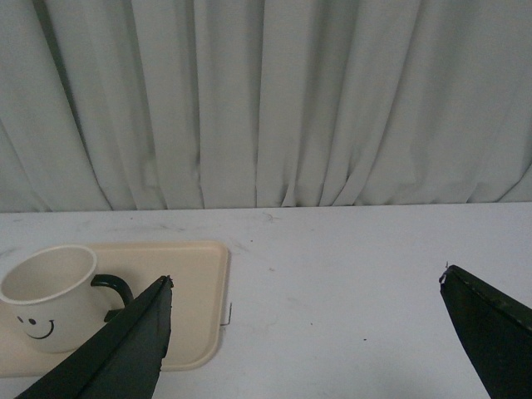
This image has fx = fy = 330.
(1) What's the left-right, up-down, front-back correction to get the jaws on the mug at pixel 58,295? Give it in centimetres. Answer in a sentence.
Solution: Go 21.8 cm left, 17.7 cm down and 16.4 cm forward.
